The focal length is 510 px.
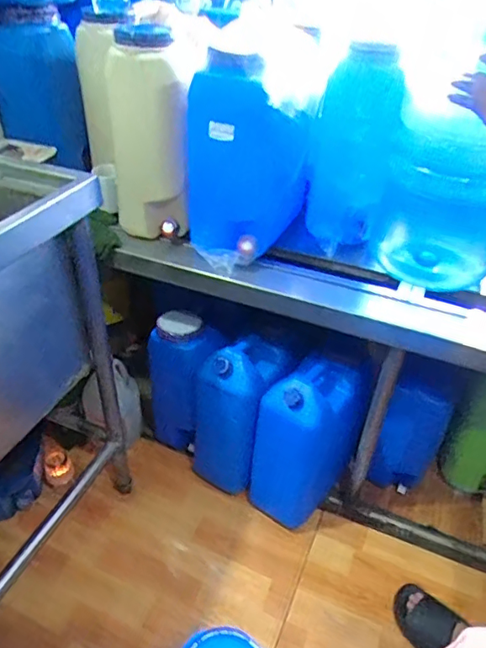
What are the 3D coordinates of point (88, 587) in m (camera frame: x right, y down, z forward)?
(-0.372, 0.636, 1.235)

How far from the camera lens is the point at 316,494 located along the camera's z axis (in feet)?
4.394

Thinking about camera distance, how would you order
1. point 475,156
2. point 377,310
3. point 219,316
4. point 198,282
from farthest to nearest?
point 219,316, point 198,282, point 377,310, point 475,156

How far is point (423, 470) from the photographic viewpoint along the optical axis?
4.994 feet

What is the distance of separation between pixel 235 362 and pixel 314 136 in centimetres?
55.6

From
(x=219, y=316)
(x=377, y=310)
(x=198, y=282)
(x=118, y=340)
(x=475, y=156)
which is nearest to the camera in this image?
(x=475, y=156)

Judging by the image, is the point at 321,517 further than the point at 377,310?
Yes

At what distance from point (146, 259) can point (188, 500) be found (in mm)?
716

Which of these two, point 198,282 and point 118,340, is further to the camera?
point 118,340

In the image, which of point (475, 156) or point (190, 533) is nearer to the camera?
point (475, 156)

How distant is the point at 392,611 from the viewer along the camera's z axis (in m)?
1.227

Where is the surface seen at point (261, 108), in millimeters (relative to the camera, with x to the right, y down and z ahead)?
(33, -392, 932)

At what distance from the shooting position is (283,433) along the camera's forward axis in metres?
1.228

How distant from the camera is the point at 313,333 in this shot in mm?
1169

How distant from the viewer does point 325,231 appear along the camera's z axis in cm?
122.8

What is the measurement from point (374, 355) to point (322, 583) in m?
0.580

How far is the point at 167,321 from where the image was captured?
134.2cm

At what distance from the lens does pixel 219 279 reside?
113.8cm

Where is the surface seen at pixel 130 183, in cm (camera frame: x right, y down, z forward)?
(-26.0, -32.4, 118.6)

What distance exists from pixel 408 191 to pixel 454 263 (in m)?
0.238

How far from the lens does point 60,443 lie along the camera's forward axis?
1.553 metres

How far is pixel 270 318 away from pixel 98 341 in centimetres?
38.3

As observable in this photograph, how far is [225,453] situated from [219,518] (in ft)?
0.777
